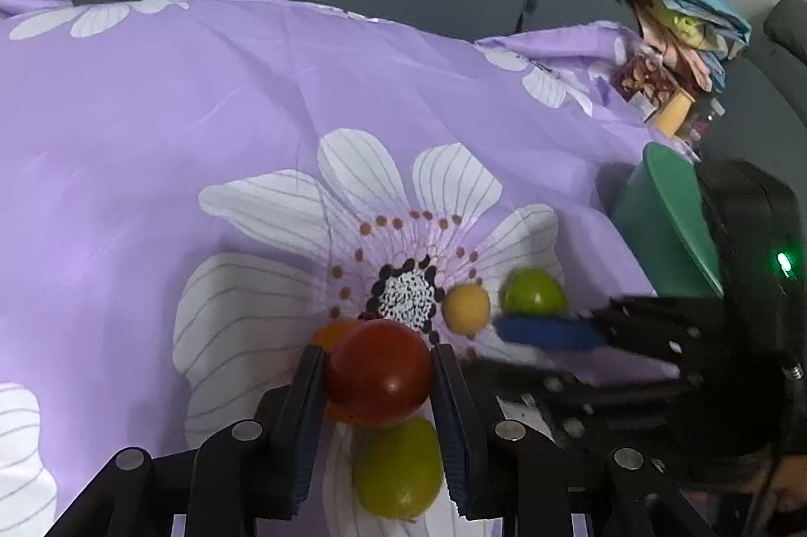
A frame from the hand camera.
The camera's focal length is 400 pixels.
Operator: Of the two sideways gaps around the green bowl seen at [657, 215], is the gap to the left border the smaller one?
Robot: No
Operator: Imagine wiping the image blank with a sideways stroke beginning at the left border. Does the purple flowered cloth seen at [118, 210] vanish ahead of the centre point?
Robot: Yes
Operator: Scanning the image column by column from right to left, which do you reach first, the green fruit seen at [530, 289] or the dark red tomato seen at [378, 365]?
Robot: The green fruit
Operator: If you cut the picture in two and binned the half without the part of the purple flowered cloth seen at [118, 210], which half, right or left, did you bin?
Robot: Right
